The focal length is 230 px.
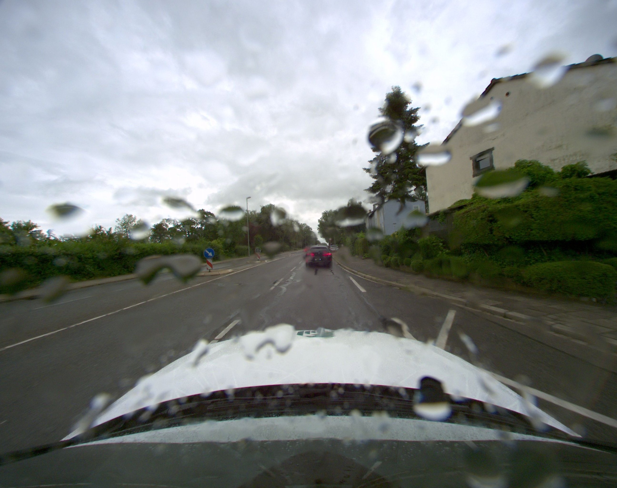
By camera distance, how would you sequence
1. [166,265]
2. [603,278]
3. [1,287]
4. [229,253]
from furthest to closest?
[229,253] → [166,265] → [1,287] → [603,278]

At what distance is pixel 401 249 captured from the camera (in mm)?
11753

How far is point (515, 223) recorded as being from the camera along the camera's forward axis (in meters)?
6.32

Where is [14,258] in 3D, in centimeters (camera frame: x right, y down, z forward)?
(-1345, 71, 1042)

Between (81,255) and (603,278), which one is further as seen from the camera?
(81,255)

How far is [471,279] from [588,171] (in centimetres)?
488

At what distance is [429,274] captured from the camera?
31.7 ft

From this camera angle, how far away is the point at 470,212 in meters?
7.65

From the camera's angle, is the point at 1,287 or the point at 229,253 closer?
the point at 1,287

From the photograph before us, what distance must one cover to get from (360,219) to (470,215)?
47.8 metres

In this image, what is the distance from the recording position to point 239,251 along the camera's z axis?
3895cm

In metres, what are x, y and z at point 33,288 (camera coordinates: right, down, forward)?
(-13.04, 2.12, 10.80)

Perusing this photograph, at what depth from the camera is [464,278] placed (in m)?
7.96

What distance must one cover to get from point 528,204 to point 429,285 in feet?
11.0

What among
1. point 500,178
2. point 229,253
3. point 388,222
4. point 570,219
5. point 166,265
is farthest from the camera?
point 388,222

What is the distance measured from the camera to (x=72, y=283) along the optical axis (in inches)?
487

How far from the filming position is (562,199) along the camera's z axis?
5.77 meters

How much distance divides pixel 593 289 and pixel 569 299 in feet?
1.48

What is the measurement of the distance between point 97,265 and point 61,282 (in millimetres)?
2230

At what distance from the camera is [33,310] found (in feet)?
21.3

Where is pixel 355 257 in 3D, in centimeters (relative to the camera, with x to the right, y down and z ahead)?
(418, 146, 2231)

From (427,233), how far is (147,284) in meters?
13.5

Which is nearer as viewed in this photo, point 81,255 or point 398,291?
point 398,291
